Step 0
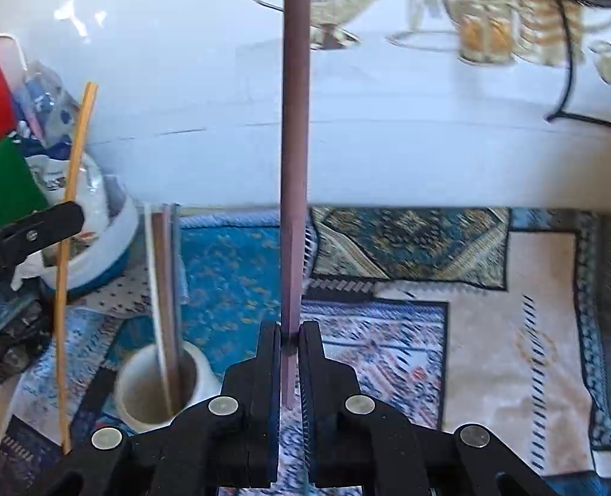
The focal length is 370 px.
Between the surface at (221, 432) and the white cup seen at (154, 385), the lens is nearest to the surface at (221, 432).
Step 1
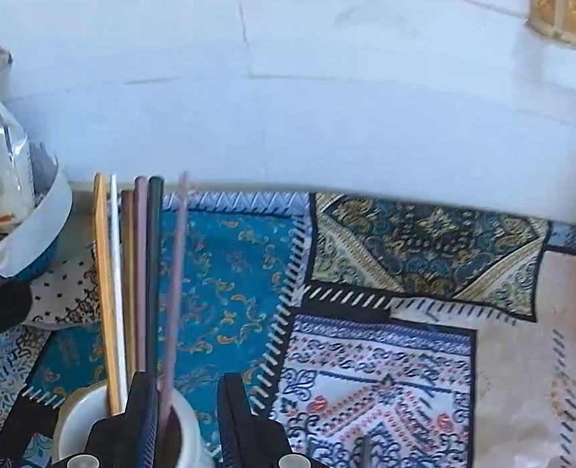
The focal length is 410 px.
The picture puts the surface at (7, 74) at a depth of 10.8 in.
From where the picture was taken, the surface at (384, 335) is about 13.6 in away.
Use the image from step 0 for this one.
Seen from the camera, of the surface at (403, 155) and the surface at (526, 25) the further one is the surface at (403, 155).
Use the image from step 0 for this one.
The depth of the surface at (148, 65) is 14.4 in.
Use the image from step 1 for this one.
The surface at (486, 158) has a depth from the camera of 12.9 in.
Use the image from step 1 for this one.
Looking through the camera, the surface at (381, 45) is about 11.2 in away.
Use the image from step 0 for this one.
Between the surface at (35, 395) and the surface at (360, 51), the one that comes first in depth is the surface at (360, 51).
